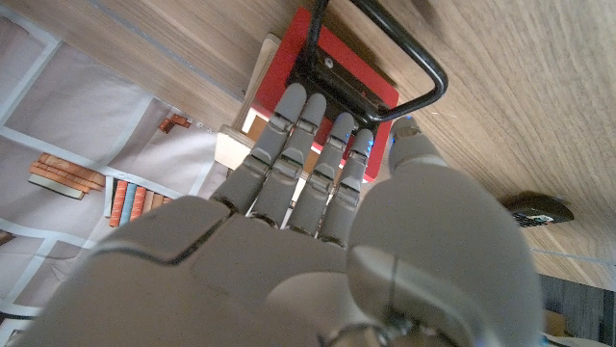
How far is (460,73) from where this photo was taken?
6.84 inches

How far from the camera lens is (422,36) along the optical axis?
0.160 meters

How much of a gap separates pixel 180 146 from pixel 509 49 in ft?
2.064

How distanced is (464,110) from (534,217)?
0.193 metres

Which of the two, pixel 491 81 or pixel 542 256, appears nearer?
pixel 491 81

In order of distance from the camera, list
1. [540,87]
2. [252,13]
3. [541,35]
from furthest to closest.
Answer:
[252,13]
[540,87]
[541,35]

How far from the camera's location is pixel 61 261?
1.518 feet

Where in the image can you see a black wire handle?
(409, 53)

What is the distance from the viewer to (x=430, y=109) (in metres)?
0.219

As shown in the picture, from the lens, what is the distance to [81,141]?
18.79 inches

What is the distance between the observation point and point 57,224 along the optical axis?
1.513 feet

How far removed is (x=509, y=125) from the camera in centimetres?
19.8

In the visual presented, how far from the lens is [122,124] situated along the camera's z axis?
50.7cm

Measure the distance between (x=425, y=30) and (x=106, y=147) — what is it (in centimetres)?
65.3

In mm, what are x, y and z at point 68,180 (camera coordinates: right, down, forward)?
(-530, 0, 466)

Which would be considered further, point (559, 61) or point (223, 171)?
point (223, 171)

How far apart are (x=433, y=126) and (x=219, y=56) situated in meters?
0.277

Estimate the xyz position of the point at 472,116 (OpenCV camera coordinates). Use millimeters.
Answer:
(155, -58, 206)
